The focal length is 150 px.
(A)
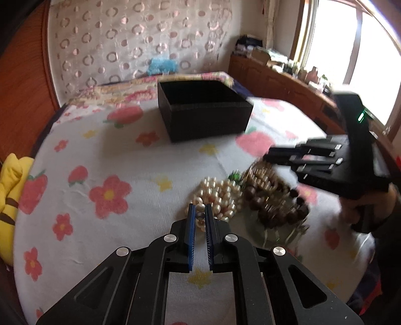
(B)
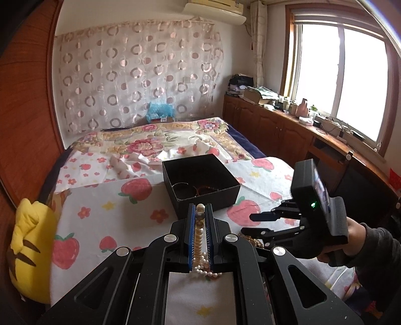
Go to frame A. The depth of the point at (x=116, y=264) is 0.05 m.
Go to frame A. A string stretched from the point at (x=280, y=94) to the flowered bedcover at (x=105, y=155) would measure 1.64 m.
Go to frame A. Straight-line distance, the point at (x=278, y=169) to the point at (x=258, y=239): 0.11 m.
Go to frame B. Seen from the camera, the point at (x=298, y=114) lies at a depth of 1.37 m.
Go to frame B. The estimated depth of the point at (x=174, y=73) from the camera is 1.72 m.
